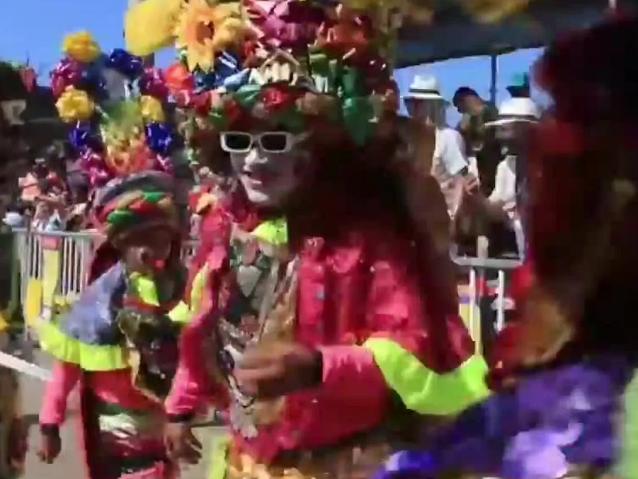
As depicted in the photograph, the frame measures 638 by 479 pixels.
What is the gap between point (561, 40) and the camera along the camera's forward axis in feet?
4.57

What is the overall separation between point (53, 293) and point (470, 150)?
437cm

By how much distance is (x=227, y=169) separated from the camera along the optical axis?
3050mm

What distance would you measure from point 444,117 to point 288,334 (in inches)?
142

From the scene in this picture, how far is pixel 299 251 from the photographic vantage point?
264 centimetres

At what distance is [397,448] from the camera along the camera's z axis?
2.42 metres

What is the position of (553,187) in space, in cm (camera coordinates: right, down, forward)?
(25, -6, 135)

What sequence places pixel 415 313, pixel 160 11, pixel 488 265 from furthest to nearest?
pixel 488 265
pixel 160 11
pixel 415 313

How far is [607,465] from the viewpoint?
4.19 feet

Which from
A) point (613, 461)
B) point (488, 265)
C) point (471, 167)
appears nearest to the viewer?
point (613, 461)

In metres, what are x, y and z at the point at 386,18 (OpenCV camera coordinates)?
(0.11, -0.36, 2.10)

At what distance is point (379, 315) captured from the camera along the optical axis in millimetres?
2453

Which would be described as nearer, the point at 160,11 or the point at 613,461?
the point at 613,461

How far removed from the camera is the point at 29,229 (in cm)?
1025

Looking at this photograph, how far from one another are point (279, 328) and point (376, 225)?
0.94ft

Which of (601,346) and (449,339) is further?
(449,339)

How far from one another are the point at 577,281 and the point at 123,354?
2698mm

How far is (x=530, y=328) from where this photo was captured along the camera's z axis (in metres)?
1.38

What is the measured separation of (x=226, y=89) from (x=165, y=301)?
1384 mm

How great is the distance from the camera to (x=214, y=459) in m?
2.84

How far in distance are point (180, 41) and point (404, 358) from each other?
953 mm

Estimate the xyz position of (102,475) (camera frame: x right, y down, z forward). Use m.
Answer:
(-0.66, 0.72, 3.97)

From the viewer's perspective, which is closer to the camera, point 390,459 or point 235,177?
point 390,459
